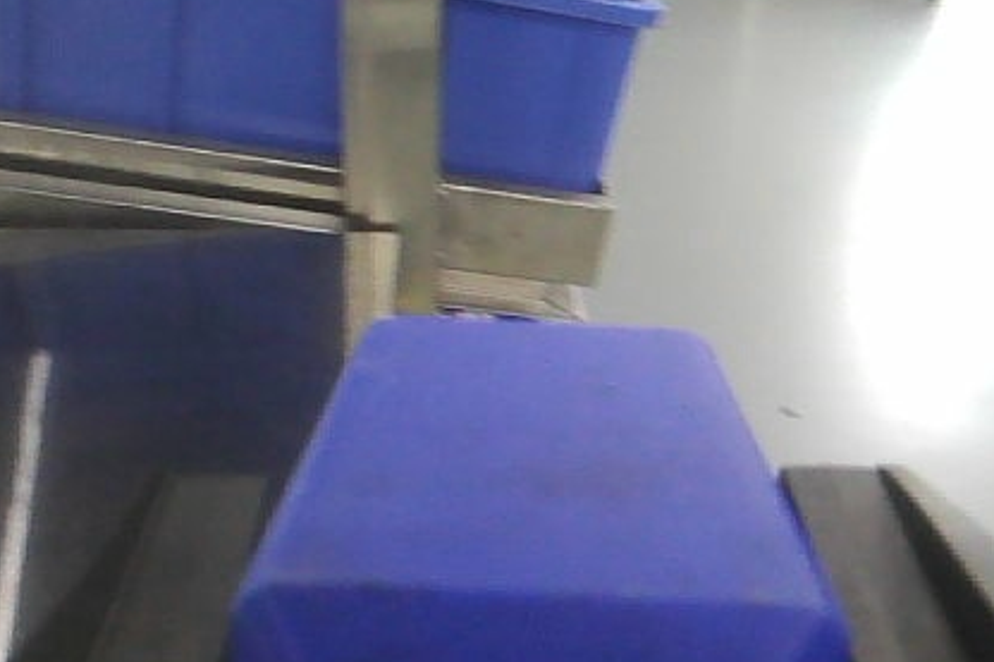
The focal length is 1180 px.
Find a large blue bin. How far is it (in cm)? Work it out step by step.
Position in the image: (534, 615)
Edges: (247, 579), (823, 579)
Apparent span = 823 - 247 = 576 px
Physical span ~ 4.0 cm
Distance = focal length * physical span / apparent span = 1180 * 4.0 / 576 = 8.2 cm
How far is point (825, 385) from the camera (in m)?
1.949
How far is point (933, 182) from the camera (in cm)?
275.7
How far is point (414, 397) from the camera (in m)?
0.111
